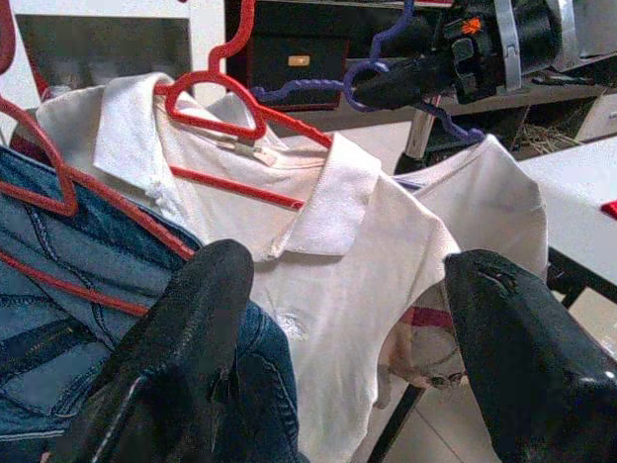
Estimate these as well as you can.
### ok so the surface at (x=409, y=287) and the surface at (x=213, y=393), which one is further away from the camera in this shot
surface at (x=409, y=287)

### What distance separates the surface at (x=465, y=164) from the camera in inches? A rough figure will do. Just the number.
15

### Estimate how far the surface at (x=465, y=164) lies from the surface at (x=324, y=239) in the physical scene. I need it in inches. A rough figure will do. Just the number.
7

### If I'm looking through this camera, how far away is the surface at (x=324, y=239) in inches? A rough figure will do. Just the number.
12

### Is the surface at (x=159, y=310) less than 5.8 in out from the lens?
yes

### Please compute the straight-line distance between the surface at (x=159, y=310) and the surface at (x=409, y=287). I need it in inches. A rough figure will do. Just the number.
11

